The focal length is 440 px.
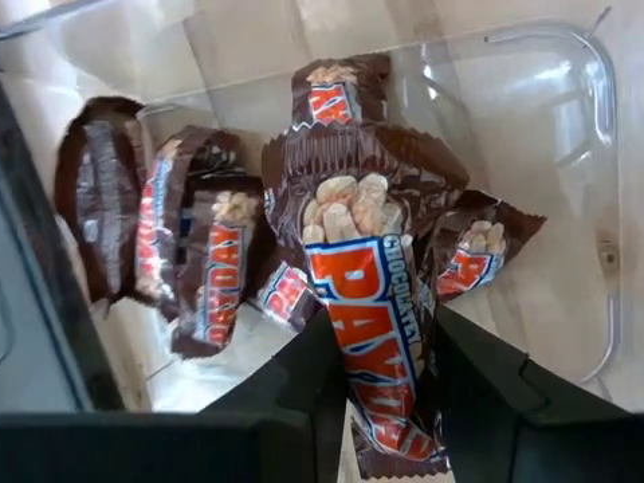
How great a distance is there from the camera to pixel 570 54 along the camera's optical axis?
150mm

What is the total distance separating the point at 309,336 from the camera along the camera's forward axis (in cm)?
8.5

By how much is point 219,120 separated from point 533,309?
0.538 feet

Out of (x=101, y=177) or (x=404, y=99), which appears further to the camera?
(x=101, y=177)

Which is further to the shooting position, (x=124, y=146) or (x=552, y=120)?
(x=124, y=146)

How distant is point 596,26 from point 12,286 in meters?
0.308

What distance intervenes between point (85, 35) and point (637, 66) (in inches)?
9.89

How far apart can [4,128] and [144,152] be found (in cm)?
11.5

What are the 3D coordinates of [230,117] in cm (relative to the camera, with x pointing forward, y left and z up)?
(20.8, 4.3, 5.8)

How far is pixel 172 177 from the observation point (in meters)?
0.184

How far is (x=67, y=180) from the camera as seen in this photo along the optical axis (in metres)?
0.200

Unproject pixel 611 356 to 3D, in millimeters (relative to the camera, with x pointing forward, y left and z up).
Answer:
(163, -114, -45)

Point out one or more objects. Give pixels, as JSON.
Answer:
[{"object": "clear bin", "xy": [593, 160]}]

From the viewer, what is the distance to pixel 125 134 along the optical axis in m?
0.198

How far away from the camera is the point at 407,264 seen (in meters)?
0.077

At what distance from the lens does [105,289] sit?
211 millimetres

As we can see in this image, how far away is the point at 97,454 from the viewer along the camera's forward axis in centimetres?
3.7
